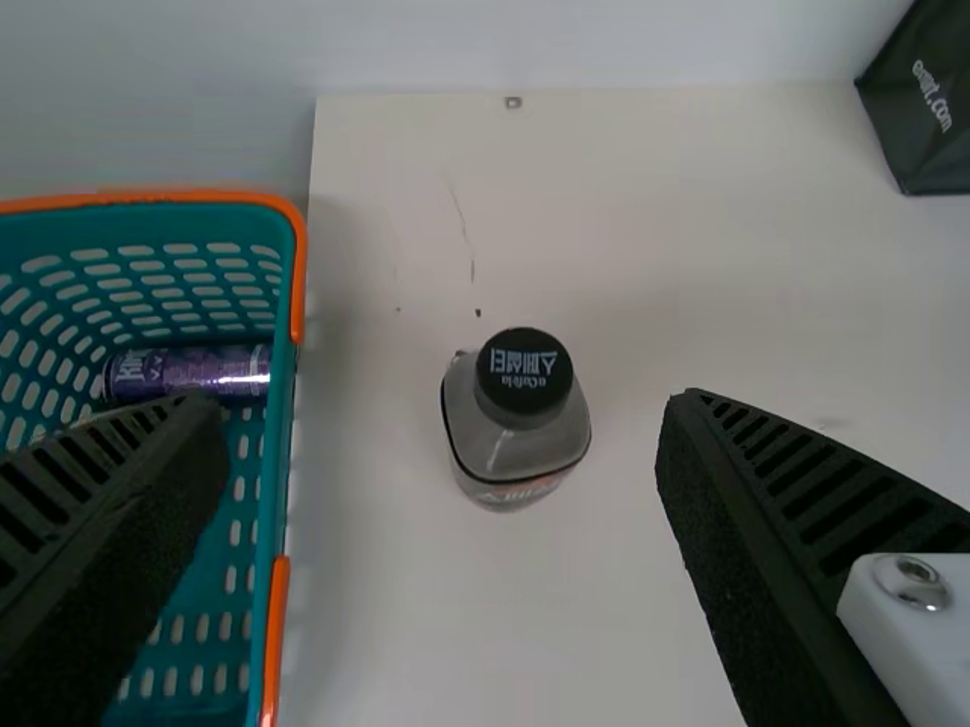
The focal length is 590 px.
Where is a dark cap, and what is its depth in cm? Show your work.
Location: (523, 367)
Endpoints: (476, 371), (572, 371)
Span in pixels = 572 - 476 = 96 px
Actual span ≈ 3.7 cm
Distance = focal length × actual span / span in pixels = 590 × 3.7 / 96 = 22.7 cm
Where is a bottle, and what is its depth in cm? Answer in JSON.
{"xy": [513, 405], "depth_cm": 22.6}
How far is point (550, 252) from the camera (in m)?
0.45
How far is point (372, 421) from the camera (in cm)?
39.4
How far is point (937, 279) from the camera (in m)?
0.45
